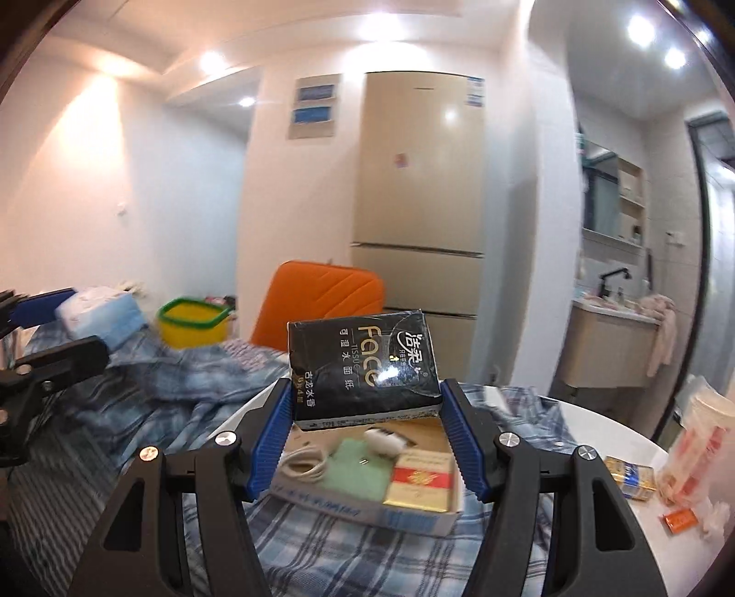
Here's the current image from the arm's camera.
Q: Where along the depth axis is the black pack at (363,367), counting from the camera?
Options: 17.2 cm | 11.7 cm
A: 11.7 cm
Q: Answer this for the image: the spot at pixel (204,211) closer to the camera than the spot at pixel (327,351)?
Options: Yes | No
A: No
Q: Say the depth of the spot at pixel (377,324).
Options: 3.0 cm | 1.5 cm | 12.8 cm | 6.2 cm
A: 12.8 cm
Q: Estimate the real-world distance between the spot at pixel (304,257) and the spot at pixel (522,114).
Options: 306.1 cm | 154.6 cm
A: 154.6 cm
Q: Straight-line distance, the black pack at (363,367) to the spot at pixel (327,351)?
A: 1.7 cm
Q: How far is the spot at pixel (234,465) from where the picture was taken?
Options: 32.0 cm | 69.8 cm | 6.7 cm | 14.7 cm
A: 6.7 cm
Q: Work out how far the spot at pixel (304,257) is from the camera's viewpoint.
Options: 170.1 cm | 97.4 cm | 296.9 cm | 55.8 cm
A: 170.1 cm
